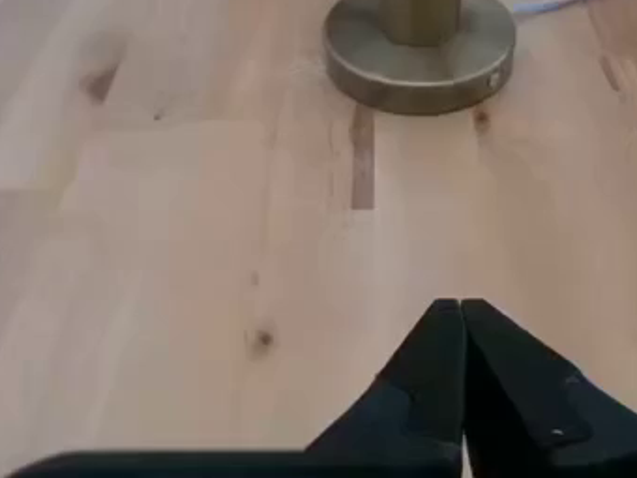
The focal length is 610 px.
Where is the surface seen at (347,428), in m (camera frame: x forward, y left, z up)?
(0.062, -0.003, -0.019)

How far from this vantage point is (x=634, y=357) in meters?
0.194

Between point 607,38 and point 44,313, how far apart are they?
0.961ft

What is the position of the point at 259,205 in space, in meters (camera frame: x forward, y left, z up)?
(0.258, 0.023, 0.014)

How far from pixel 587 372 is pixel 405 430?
0.516 feet

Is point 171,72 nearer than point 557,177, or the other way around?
point 557,177

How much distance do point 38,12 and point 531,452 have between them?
38.5 cm

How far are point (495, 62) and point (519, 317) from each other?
0.131 metres

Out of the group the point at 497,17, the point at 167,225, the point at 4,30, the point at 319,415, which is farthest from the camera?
the point at 4,30

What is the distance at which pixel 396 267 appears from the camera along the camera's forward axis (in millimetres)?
230

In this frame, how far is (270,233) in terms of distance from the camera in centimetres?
24.8

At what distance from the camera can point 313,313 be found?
0.728 ft

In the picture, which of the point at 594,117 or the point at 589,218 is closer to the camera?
the point at 589,218

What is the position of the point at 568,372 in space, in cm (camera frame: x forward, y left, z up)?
(7.2, -3.1, -1.7)

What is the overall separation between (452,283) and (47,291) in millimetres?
151

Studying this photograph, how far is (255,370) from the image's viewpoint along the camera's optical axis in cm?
21.1

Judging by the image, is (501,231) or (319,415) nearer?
(319,415)

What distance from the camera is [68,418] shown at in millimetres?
210

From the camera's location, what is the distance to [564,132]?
26.3 cm

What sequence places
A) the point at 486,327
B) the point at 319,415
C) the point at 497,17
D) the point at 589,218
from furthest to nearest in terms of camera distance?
the point at 497,17
the point at 589,218
the point at 319,415
the point at 486,327

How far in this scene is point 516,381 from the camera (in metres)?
0.071

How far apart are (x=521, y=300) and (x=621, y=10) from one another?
20.7 centimetres

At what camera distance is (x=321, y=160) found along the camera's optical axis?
0.270 metres
